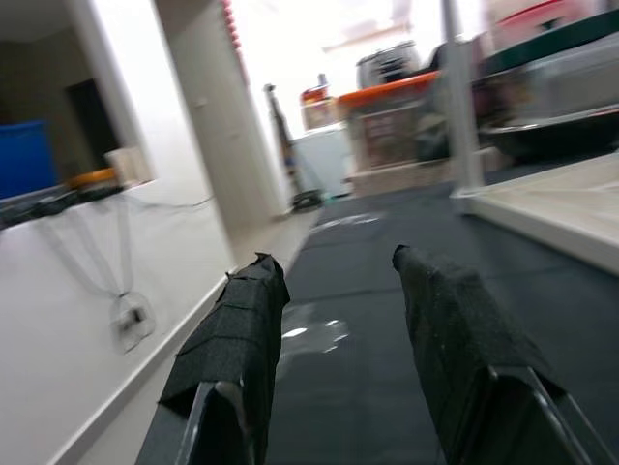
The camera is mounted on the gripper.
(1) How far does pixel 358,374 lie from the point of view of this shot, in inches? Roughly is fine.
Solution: About 14 in
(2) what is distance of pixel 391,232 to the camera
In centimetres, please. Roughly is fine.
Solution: About 72 cm
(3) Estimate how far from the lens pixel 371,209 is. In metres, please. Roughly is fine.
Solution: About 0.89 m
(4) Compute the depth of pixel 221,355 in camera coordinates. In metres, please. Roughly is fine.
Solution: About 0.06 m
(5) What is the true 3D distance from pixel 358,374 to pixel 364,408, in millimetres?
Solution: About 44 mm
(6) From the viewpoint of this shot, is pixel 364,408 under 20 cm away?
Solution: No
